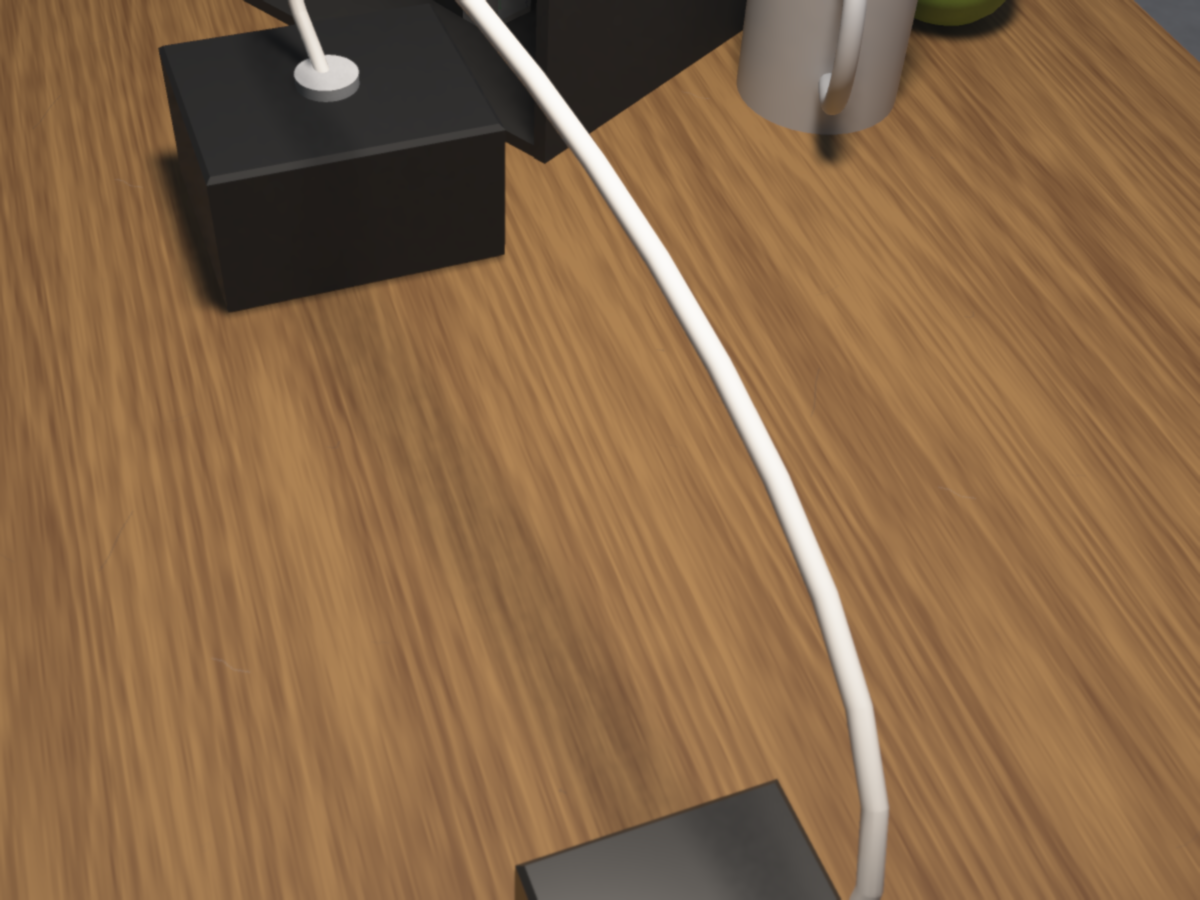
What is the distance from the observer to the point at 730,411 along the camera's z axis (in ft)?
1.118

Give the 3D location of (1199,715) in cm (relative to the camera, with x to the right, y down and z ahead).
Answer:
(19.3, 8.5, 49.0)

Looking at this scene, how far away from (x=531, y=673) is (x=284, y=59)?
0.276 meters

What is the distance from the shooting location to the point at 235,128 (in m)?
0.572

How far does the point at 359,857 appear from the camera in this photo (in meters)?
0.442

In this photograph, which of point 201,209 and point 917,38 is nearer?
point 201,209

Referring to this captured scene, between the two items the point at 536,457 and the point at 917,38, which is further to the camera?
the point at 917,38

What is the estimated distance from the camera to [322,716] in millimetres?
474

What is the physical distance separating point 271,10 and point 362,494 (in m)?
0.320

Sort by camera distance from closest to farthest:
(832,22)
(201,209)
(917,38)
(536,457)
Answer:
1. (536,457)
2. (201,209)
3. (832,22)
4. (917,38)

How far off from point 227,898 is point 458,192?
11.25 inches

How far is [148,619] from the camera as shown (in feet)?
1.626

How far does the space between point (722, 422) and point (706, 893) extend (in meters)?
0.220

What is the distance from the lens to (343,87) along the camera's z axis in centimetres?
58.6

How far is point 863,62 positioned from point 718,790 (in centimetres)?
35.8

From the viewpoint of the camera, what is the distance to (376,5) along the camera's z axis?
2.449ft

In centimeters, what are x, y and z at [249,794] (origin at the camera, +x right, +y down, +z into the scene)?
(-10.4, 10.3, 45.4)

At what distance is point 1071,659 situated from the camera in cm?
50.3

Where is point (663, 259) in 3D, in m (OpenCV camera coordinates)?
(0.015, -0.045, 0.357)

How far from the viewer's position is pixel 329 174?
56.8 cm

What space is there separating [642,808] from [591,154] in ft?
0.652

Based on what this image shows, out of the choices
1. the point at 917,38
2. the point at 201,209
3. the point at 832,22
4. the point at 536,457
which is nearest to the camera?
the point at 536,457

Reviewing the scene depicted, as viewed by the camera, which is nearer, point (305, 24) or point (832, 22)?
point (305, 24)
